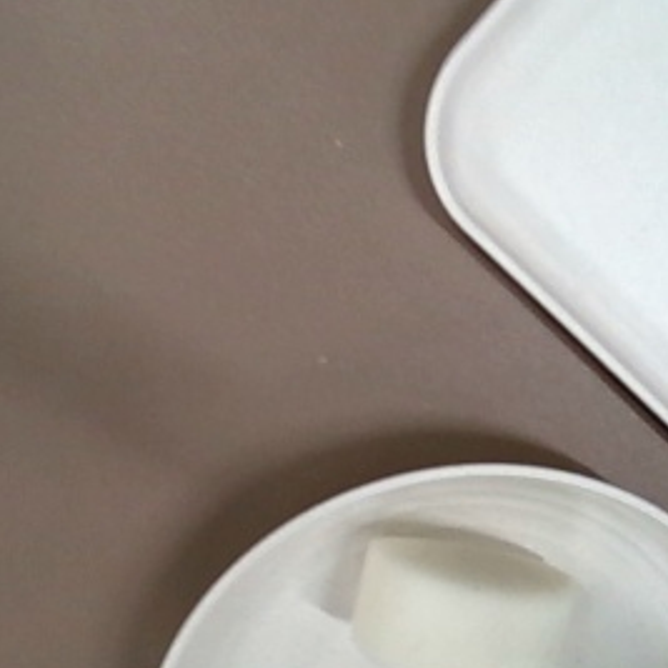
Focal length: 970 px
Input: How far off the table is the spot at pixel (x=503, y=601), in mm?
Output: It's 19 mm up.
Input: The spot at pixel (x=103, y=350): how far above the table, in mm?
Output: It's 0 mm up.
